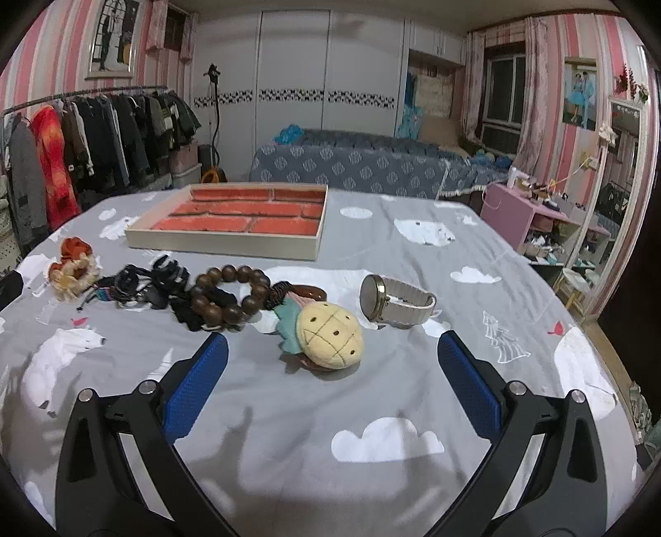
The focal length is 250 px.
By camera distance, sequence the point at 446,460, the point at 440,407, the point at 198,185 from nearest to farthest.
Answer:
the point at 446,460, the point at 440,407, the point at 198,185

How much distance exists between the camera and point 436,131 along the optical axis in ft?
10.104

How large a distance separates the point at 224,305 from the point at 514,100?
3436 mm

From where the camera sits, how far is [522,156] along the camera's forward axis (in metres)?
1.728

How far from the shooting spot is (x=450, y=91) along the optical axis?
283.8 cm

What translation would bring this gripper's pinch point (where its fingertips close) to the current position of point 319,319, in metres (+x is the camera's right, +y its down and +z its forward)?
(-0.009, 0.005, 0.058)

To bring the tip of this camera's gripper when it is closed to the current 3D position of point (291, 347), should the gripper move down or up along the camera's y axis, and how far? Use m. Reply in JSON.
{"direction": "down", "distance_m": 0.024}

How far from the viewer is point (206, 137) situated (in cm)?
305.5

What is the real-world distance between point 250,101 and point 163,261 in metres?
3.546

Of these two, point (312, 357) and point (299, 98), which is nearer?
point (312, 357)

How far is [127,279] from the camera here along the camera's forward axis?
0.239 meters

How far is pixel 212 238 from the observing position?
321 mm

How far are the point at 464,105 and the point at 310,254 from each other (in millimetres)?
3650

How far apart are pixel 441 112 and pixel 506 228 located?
2.587 meters

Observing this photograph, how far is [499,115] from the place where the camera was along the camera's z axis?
2.310 m

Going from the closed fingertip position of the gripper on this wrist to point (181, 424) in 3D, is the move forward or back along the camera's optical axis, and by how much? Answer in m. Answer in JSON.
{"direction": "back", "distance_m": 0.070}

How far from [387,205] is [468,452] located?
47.0 centimetres

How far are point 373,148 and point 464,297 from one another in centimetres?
277.1

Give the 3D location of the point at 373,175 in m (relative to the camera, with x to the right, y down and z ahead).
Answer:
(0.278, -0.555, 1.547)

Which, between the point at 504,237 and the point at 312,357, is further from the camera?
the point at 504,237

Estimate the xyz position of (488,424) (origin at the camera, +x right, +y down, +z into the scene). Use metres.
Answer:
(0.049, 0.050, 0.056)

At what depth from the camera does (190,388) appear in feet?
0.230

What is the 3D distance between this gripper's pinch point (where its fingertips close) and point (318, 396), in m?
0.078

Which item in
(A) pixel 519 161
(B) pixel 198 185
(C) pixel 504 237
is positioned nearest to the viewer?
(B) pixel 198 185

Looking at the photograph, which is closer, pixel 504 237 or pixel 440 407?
pixel 440 407

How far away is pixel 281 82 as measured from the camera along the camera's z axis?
9.022ft

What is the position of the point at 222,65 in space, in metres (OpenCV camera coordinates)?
(-1.481, -2.721, 2.506)
